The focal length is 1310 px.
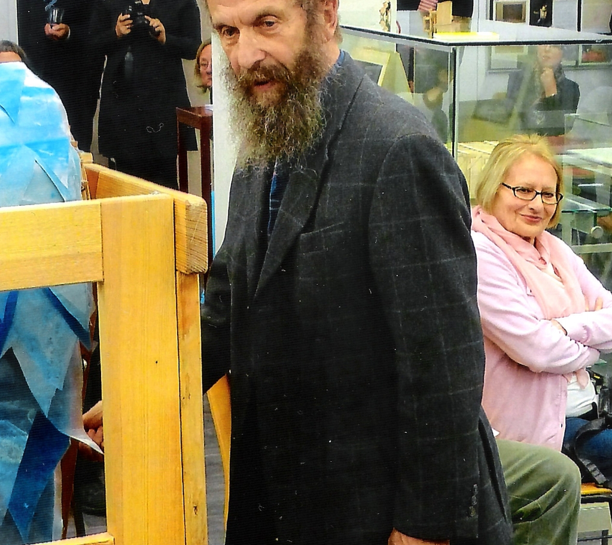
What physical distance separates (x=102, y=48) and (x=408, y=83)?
9.66ft

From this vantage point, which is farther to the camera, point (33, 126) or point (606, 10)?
point (606, 10)

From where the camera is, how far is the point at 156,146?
20.4 ft

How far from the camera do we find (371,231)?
169cm

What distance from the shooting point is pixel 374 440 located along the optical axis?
177cm

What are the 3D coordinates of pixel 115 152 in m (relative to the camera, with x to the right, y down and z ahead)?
(-0.91, -0.57, 6.22)

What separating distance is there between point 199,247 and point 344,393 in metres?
0.59

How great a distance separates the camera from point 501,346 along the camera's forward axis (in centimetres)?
276

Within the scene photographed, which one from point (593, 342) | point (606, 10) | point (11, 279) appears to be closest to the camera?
point (11, 279)

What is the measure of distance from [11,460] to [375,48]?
2.76m

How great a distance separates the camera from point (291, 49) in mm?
1747

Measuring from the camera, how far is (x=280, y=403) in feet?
5.89

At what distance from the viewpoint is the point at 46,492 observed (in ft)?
4.18

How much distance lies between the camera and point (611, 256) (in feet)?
12.0

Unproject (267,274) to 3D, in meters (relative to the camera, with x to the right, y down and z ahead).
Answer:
(-0.05, 0.00, 1.75)

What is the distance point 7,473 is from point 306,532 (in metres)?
0.68

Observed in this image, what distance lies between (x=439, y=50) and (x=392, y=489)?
5.66ft

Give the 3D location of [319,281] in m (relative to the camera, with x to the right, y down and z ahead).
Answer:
(0.02, 0.01, 1.72)

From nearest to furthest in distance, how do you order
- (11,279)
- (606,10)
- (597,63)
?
(11,279) < (597,63) < (606,10)

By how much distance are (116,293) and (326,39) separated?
696mm

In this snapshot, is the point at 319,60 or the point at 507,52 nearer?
the point at 319,60

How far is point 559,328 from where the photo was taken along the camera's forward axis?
2.82 metres

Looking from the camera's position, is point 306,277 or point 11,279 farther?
point 306,277
